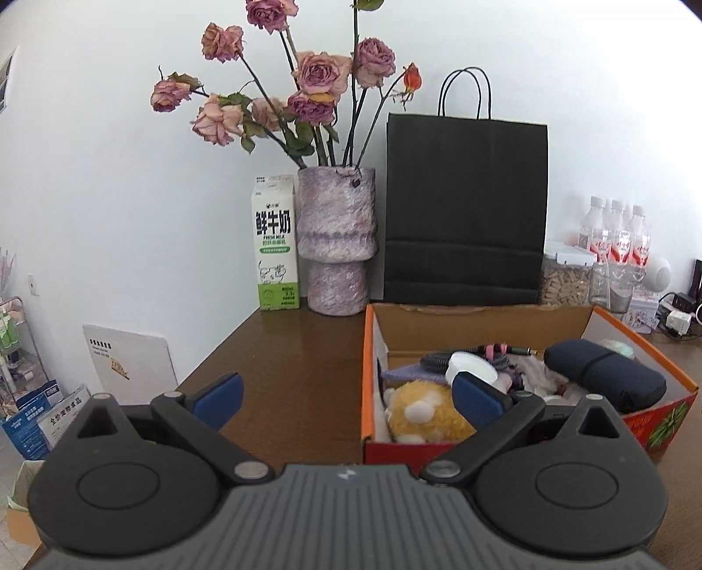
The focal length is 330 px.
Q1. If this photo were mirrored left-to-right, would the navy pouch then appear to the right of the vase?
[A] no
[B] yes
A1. [A] no

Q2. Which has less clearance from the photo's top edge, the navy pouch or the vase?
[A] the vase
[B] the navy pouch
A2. [A] the vase

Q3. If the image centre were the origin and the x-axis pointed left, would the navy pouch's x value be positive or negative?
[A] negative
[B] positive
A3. [A] negative

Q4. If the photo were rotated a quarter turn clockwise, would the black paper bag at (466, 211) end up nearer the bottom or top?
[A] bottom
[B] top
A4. [A] bottom

